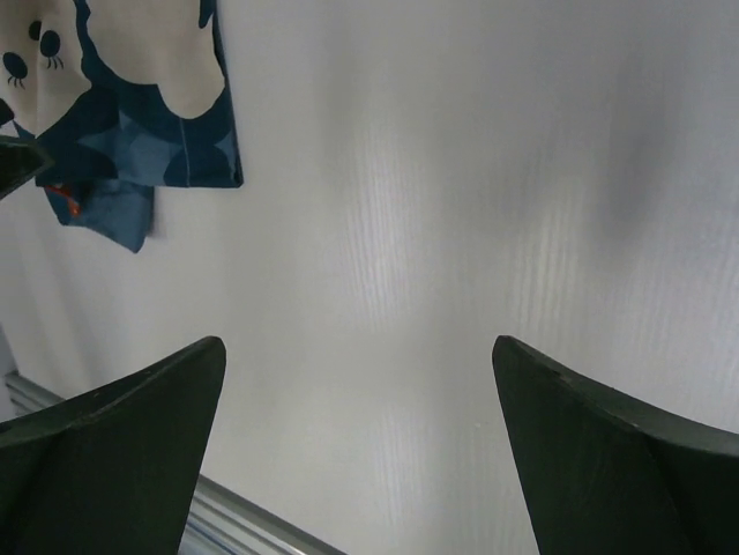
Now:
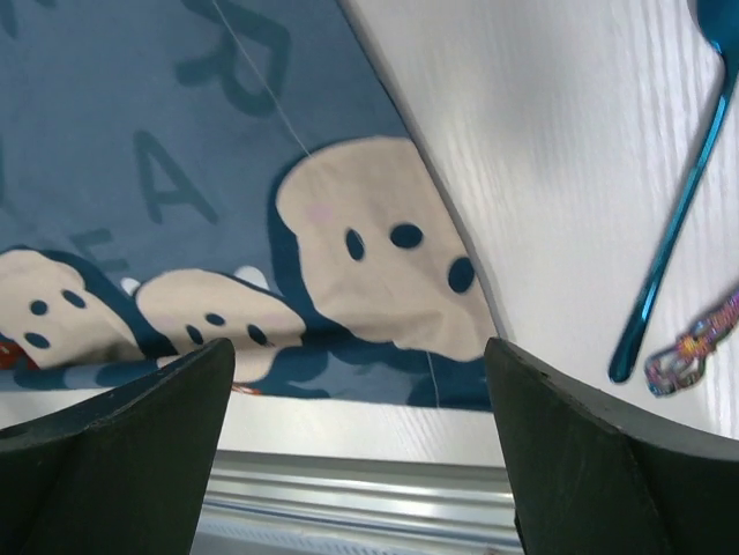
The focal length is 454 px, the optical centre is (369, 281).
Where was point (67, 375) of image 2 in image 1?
hidden
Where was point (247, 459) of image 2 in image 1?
[252, 513]
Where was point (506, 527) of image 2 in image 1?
out of view
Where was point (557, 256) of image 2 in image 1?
hidden
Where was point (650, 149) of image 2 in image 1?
out of view
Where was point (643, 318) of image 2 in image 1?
out of view
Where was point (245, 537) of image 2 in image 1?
out of view
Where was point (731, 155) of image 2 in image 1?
out of view
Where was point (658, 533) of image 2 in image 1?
on the gripper
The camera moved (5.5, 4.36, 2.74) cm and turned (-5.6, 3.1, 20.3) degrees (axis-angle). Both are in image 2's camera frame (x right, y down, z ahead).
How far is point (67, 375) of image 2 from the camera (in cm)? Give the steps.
In image 1: hidden, so can't triangulate
Depth ≈ 36.8 cm
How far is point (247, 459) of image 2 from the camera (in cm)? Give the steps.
In image 1: (252, 513)
Lens distortion: small
With the camera's turn undone = (252, 513) rotated by (5.6, -3.1, -20.3) degrees = (310, 491)
Parallax in x = 310 − 247 = 63 px
Pixels from centre = 310 − 369 = -59 px
Depth = (focal length × move right − pixels from centre × move ahead) / parallax = (454 × 5.5 − (-59) × 2.74) / 63 = (2497 − (-161.66)) / 63 = 2658.66 / 63 = 42.2 cm
